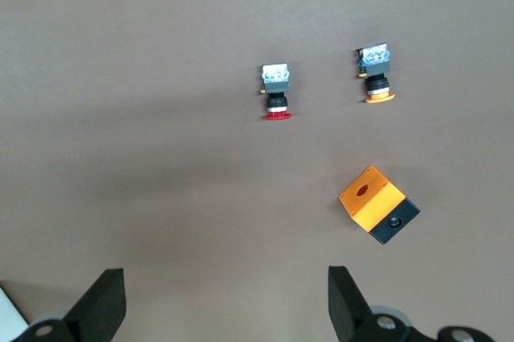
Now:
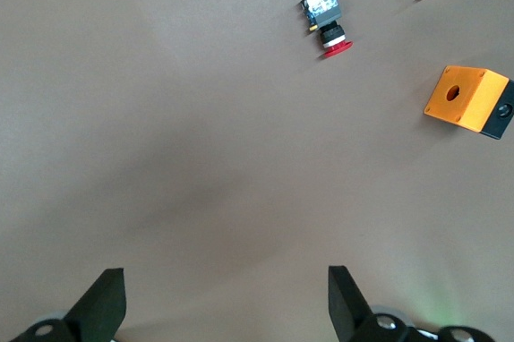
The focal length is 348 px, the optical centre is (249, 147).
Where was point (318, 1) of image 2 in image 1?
[272, 71]
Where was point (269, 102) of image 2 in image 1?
[207, 137]
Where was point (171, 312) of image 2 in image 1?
[61, 282]
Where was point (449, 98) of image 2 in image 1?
[358, 194]
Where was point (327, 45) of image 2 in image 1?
[270, 109]
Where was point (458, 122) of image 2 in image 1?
[353, 217]
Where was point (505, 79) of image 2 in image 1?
[402, 196]
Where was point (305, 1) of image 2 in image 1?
[263, 67]
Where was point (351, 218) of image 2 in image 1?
[246, 263]
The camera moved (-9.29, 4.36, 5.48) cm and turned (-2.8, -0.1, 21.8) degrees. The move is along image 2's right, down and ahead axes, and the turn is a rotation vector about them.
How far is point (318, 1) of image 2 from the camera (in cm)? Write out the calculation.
Same point in image 1: (272, 71)
Lens distortion: small
With the camera's turn undone = (272, 71) rotated by (2.8, 0.1, -21.8) degrees = (239, 50)
Disparity in x = 239 - 318 = -79 px
Pixels from centre = 239 - 249 = -10 px
Depth = (focal length · move right - pixels from centre · move ahead) / disparity = (348 · (-9.29) - (-10) · 5.48) / (-79) = (-3232.92 - (-54.8)) / (-79) = -3178.12 / (-79) = 40.2 cm
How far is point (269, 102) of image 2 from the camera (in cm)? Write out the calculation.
Same point in image 1: (207, 137)
Lens distortion: small
With the camera's turn undone = (207, 137) rotated by (2.8, 0.1, -21.8) degrees = (204, 137)
Disparity in x = 204 - 269 = -65 px
Pixels from centre = 204 - 249 = -45 px
Depth = (focal length · move right - pixels from centre · move ahead) / disparity = (348 · (-9.29) - (-45) · 5.48) / (-65) = (-3232.92 - (-246.6)) / (-65) = -2986.32 / (-65) = 45.9 cm
